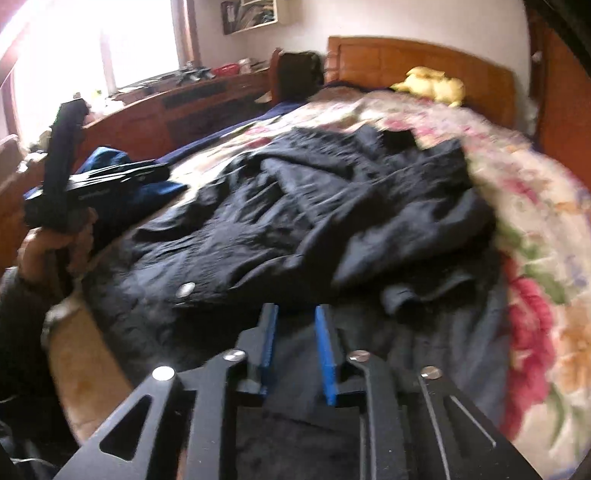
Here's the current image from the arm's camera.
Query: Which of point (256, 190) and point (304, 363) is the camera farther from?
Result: point (256, 190)
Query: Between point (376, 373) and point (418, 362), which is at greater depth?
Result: point (418, 362)
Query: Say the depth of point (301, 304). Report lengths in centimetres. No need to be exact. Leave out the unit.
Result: 16
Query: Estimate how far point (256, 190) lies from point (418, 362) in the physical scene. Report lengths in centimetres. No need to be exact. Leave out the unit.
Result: 27
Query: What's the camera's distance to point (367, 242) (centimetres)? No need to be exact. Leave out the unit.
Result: 18
